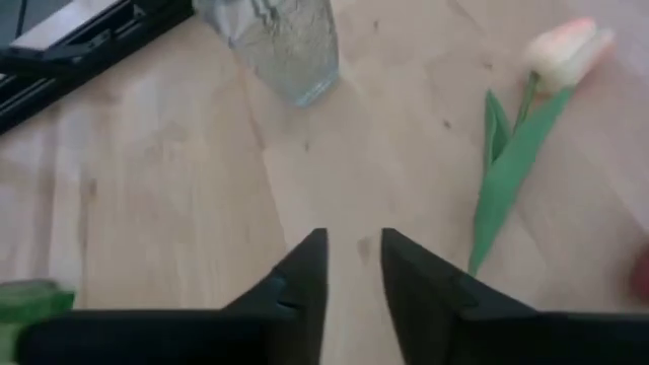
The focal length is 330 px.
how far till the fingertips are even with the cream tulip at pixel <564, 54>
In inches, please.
Approx. 4.3 inches.

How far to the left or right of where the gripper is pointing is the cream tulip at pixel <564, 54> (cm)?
Approximately 12.9 centimetres to the right.

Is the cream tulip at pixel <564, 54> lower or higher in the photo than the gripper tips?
In the photo, the cream tulip at pixel <564, 54> appears higher than the gripper tips.

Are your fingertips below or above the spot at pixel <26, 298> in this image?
In the image, the fingertips are above the spot at pixel <26, 298>.

